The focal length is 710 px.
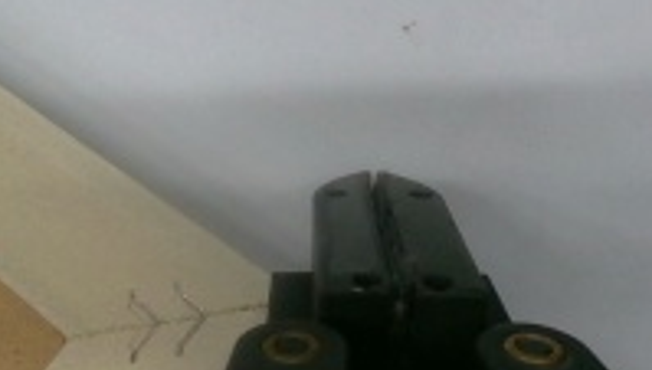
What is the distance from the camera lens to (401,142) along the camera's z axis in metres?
0.12

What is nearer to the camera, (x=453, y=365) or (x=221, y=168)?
(x=453, y=365)

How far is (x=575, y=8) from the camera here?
13.2 centimetres

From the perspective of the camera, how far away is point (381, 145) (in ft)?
0.41

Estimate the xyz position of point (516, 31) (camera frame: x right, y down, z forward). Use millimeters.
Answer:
(34, -28, 131)

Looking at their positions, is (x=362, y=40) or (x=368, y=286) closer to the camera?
(x=368, y=286)

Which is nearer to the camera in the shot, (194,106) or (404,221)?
(404,221)

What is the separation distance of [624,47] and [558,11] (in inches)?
0.52

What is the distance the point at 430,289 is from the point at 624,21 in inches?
3.08

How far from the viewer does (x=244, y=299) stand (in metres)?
0.10

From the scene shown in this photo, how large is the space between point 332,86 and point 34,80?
5.9 centimetres

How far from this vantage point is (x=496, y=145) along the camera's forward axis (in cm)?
12.2

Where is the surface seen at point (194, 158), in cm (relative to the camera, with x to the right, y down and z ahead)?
(-2.3, -0.5, 12.6)

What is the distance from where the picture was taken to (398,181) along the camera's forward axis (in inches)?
4.60

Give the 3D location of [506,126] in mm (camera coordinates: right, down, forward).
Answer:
(31, -10, 123)

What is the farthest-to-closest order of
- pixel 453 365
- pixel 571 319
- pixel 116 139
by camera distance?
pixel 116 139
pixel 571 319
pixel 453 365

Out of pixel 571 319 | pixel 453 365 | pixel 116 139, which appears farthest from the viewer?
pixel 116 139

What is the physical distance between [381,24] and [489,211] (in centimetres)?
4.2

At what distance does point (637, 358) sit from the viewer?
105 mm

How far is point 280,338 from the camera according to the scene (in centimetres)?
7.3

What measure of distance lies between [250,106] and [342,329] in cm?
6.3

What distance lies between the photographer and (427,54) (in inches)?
5.15

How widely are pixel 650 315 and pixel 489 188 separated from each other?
3.1cm
